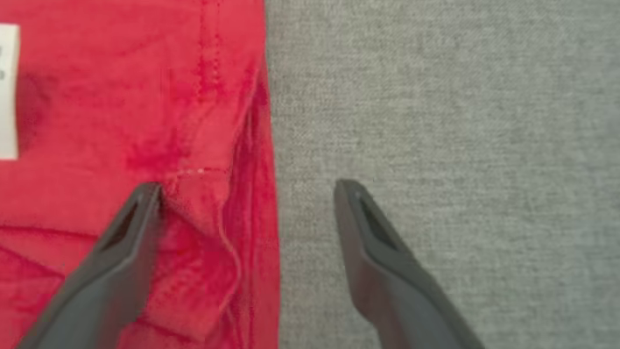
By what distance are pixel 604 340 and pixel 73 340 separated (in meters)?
0.115

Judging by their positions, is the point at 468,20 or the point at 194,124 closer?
the point at 194,124

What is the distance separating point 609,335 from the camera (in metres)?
0.112

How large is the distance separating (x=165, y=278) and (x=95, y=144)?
0.041 meters

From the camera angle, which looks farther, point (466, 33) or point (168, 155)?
point (466, 33)

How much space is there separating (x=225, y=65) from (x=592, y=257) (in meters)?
0.103

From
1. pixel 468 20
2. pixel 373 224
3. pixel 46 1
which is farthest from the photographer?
pixel 468 20

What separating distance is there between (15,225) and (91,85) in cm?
4.3

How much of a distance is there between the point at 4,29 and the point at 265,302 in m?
0.089

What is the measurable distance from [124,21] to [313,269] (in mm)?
88

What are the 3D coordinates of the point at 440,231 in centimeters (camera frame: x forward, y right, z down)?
(11.6, 3.2, 1.4)

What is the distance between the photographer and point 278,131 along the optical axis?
12.0 centimetres

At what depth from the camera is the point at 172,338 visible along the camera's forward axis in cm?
9.9

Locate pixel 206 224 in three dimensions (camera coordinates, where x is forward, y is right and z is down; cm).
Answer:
(9.8, -2.4, 1.2)

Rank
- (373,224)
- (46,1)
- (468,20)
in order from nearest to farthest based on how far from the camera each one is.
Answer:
(373,224)
(46,1)
(468,20)

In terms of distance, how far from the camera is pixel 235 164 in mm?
110

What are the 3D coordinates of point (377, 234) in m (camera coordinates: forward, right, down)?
(0.094, 0.014, 0.012)

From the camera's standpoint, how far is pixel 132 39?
117 millimetres

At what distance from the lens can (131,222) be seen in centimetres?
8.7

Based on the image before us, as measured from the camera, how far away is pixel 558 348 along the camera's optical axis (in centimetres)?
11.0

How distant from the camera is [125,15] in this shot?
118mm

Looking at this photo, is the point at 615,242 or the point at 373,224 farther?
the point at 615,242

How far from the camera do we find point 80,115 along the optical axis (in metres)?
0.110
